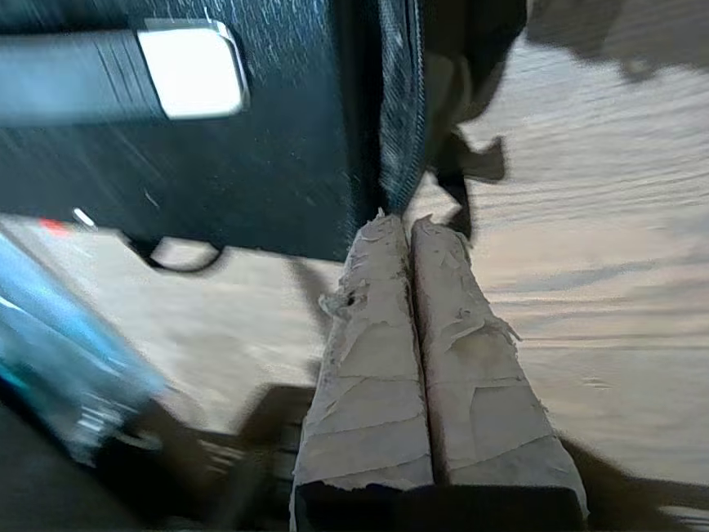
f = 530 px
Input: So which is further, the point at <282, 56> or the point at <595, 304>?
Output: point at <595, 304>
Input: i need the depth for the point at <134, 305>
Answer in cm. Just the number.
Output: 61.0
Input: From where this photo was taken, how far away is the point at <65, 267> (cm)? Just the number.
Output: 58.3
Input: Work out which of the point at <536, 277> and the point at <332, 42> is closer to the camera.
Output: point at <332, 42>
Input: distance camera the point at <119, 39>
Answer in cm. Just the number.
Output: 16.1
